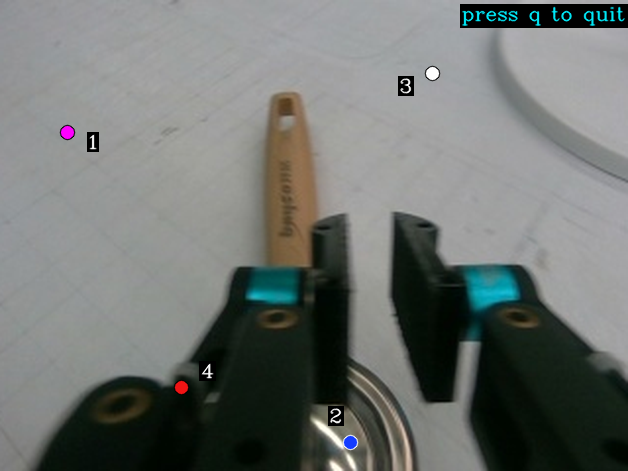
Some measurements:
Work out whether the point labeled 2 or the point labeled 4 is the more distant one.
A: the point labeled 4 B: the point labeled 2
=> B
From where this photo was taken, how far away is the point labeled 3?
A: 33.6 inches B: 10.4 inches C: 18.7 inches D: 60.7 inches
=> B
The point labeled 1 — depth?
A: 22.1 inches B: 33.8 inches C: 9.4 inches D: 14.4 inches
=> C
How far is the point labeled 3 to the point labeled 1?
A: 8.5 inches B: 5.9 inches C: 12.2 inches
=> A
